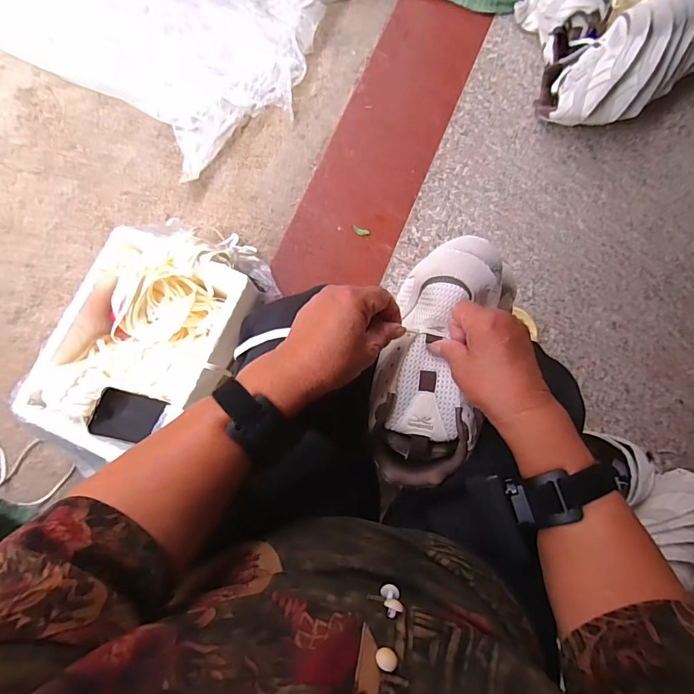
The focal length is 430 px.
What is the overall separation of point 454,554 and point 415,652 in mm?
162

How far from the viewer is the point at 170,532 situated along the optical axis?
269mm

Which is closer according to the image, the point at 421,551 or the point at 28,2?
the point at 421,551

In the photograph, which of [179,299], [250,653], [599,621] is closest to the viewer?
[250,653]

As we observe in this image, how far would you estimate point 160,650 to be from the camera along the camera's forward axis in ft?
0.625

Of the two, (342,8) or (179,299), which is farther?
(342,8)

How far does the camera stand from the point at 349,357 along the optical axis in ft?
1.087

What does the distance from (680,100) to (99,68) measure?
1.323 m

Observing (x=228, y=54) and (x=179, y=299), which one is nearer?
(x=179, y=299)

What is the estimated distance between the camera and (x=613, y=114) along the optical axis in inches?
36.01

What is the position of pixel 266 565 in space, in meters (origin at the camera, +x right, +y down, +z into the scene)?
(-0.060, 0.166, 0.318)

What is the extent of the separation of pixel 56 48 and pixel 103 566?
1172 millimetres

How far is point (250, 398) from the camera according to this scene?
0.305 meters

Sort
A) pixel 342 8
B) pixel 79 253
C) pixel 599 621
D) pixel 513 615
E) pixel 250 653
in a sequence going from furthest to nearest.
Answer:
pixel 342 8, pixel 79 253, pixel 513 615, pixel 599 621, pixel 250 653

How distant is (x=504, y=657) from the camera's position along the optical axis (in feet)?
0.690

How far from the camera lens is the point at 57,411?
66.6cm

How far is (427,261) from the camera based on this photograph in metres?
0.423

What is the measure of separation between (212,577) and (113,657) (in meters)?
0.157

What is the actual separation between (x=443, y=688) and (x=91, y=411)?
0.648m

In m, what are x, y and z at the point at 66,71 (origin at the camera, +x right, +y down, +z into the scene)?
(-0.598, -0.584, 0.987)

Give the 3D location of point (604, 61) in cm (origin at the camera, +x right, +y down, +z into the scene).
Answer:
(50.8, -55.7, 86.9)

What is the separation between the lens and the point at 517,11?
100.3 centimetres

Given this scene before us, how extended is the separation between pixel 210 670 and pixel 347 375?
0.202 meters
